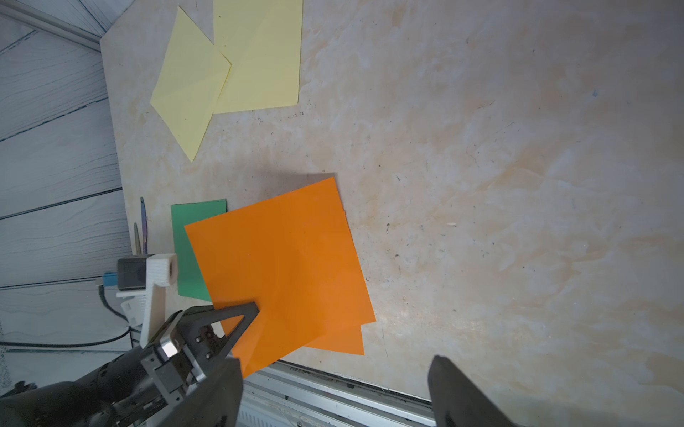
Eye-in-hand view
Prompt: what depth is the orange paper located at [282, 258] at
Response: 11.6 in

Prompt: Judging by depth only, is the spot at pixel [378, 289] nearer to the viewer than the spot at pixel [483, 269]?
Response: No

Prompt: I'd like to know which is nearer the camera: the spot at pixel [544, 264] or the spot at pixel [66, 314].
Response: The spot at pixel [544, 264]

